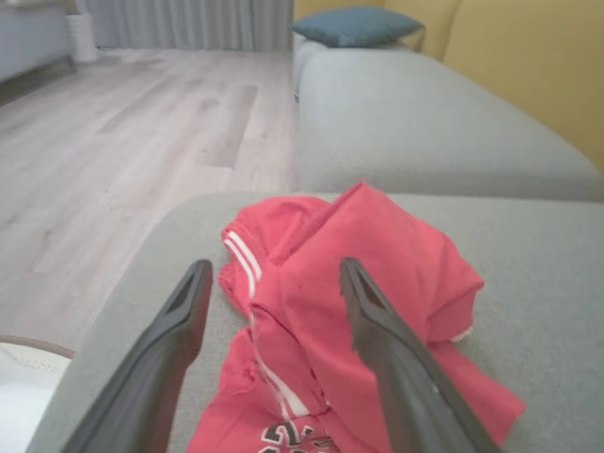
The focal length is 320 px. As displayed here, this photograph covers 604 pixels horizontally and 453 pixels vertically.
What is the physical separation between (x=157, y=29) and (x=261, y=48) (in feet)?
3.573

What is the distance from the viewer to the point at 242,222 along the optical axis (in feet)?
0.971

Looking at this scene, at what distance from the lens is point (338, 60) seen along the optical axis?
4.036ft

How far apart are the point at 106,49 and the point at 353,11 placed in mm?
2937

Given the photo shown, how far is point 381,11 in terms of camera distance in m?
1.640

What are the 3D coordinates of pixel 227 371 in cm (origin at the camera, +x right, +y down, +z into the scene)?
(-5.0, 9.8, 20.9)

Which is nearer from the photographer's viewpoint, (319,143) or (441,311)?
(441,311)

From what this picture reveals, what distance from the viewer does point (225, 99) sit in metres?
1.981

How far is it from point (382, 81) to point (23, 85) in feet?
8.573

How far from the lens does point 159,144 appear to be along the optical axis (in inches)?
55.95

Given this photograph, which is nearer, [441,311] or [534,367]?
[441,311]

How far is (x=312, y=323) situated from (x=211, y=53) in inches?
140.80

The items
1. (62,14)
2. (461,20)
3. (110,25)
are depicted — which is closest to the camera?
(461,20)

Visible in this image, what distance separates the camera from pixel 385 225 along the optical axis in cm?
18.1

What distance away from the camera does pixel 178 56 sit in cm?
300.7

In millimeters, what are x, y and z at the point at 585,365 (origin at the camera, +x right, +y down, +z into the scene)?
(219, 107, 251)

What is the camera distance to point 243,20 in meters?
3.234
